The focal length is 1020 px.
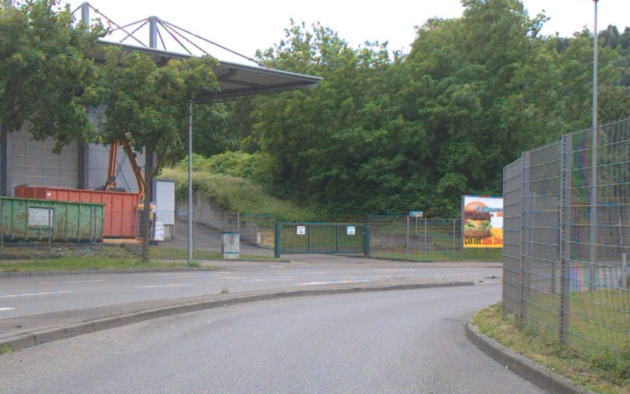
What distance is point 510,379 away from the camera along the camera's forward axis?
11.3 metres

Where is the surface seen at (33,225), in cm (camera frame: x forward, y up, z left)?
(4229, -111, 1171)

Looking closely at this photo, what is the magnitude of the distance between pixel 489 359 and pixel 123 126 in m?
29.1

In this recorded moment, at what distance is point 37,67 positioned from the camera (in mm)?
30500

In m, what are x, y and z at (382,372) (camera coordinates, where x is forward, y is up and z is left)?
(11.55, -1.90, -0.76)

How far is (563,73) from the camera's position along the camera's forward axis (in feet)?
201

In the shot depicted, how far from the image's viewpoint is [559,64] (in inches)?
2460

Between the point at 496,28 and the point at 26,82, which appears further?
the point at 496,28

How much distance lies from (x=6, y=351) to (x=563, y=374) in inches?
255

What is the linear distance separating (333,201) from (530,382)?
56487 mm

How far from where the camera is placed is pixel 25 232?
137ft

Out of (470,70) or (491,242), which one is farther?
(470,70)

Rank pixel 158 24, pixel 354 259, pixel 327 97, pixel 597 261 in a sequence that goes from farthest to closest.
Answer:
pixel 327 97 > pixel 158 24 > pixel 354 259 > pixel 597 261

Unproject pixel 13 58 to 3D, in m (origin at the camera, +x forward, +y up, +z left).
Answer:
(31.53, 4.07, 9.32)

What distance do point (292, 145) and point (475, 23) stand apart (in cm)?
1438

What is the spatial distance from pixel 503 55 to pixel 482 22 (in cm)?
378

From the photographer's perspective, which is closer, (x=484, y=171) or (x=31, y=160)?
(x=31, y=160)

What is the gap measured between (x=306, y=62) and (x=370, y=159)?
7.76 metres

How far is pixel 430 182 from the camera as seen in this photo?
64675mm

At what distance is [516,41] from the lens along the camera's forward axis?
62.7m

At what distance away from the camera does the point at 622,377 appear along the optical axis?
33.0 feet

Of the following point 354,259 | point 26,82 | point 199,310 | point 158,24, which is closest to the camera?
point 199,310

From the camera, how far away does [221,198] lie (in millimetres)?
69342
